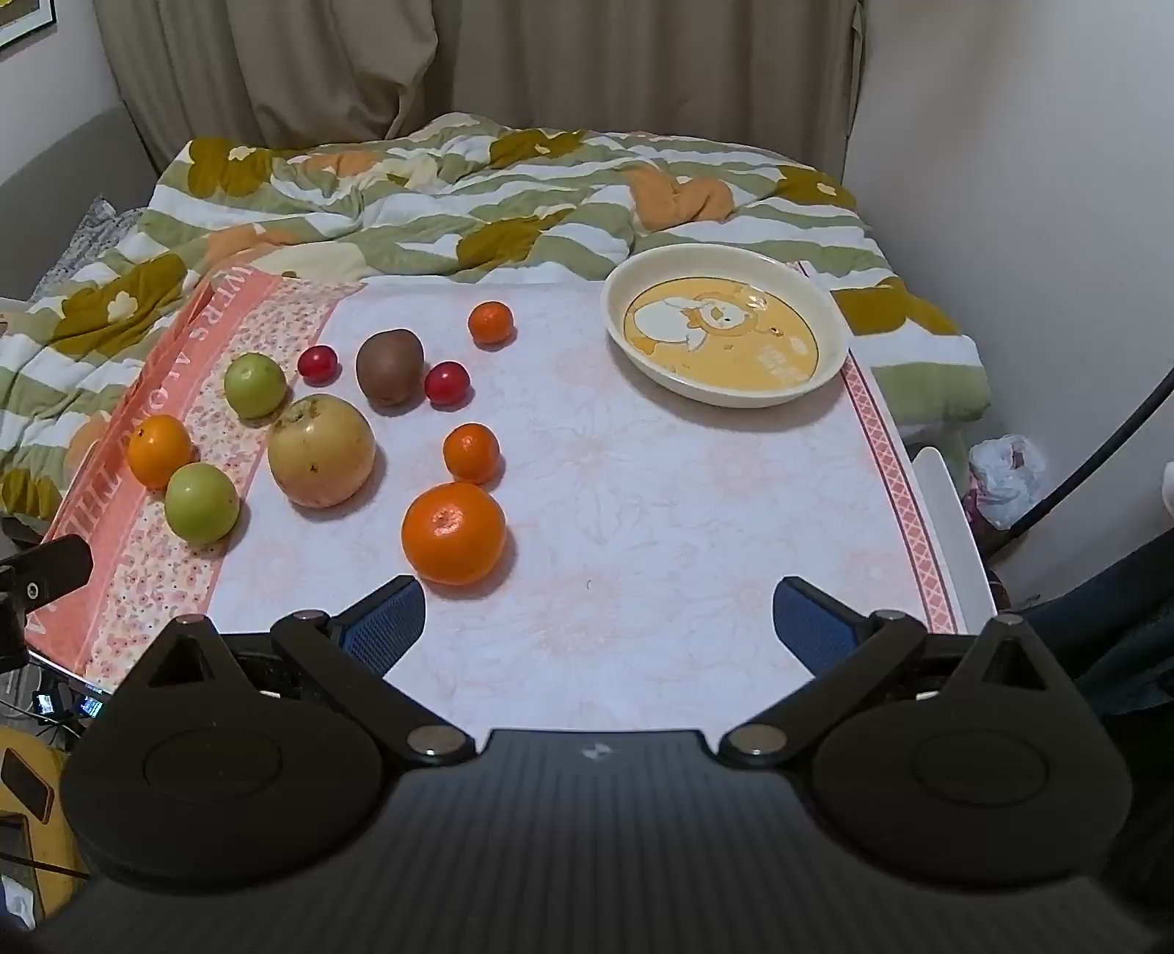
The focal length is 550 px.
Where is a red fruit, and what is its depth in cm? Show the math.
Location: (446, 385)
Opposite edges: (424, 388), (470, 379)
Apparent span = sqrt((470 - 424)^2 + (388 - 379)^2) = 47 px
Actual span ≈ 3.4 cm
Distance from the camera = focal length * actual span / apparent span = 550 * 3.4 / 47 = 39.8 cm
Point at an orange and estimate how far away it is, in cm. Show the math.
Location: (454, 528)
Opposite edges: (401, 534), (505, 534)
Apparent span = 505 - 401 = 104 px
Actual span ≈ 5.8 cm
Distance from the camera = focal length * actual span / apparent span = 550 * 5.8 / 104 = 30.7 cm
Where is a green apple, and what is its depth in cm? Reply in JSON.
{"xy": [202, 505], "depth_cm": 28.6}
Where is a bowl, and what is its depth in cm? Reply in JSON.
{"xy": [727, 326], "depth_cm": 44.6}
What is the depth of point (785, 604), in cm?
12.2
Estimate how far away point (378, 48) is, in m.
1.024
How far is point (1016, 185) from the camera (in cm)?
62.8
